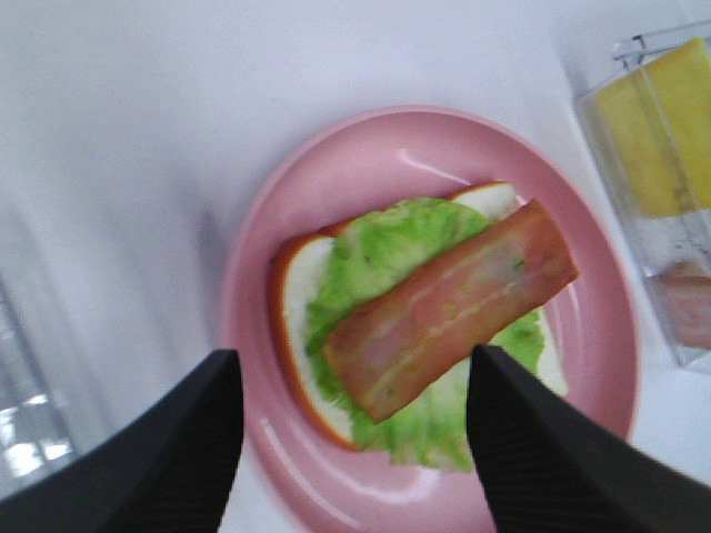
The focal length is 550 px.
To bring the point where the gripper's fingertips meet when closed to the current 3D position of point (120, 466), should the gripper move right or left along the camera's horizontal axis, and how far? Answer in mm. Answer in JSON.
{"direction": "left", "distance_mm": 31}

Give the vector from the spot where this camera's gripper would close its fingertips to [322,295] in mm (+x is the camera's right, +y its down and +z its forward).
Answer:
(-12, -10, 102)

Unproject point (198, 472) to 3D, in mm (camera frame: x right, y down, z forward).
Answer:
(-25, 38, 90)

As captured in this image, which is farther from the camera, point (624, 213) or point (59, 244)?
point (624, 213)

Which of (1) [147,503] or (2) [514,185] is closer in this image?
(1) [147,503]

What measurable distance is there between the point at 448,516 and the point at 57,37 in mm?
264

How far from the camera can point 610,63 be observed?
1.157ft

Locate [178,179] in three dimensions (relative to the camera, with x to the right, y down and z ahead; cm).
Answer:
(-7.4, -2.7, 23.3)

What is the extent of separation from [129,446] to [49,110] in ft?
0.594

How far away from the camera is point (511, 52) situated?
0.320 metres

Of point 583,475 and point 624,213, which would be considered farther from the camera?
point 624,213

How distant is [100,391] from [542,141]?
0.260m

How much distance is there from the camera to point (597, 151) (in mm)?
332

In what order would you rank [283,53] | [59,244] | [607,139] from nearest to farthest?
[59,244] < [283,53] < [607,139]

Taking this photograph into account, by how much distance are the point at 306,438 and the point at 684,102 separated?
0.791 feet

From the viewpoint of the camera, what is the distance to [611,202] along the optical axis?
33.3 cm

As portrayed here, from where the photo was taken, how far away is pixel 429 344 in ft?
0.755

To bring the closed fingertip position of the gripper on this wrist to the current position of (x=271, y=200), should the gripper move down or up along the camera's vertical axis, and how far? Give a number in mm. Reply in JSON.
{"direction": "up", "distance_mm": 49}

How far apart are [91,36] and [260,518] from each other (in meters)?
0.210

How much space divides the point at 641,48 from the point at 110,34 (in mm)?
261

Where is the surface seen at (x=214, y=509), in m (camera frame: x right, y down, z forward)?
(-0.025, 0.048, 0.100)

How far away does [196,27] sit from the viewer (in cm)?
24.5

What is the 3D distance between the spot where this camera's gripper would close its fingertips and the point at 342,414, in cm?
10.8

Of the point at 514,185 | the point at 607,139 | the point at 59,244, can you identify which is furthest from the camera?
the point at 607,139

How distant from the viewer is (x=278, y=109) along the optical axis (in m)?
0.256

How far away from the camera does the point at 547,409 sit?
9.0 cm

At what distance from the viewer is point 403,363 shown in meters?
0.225
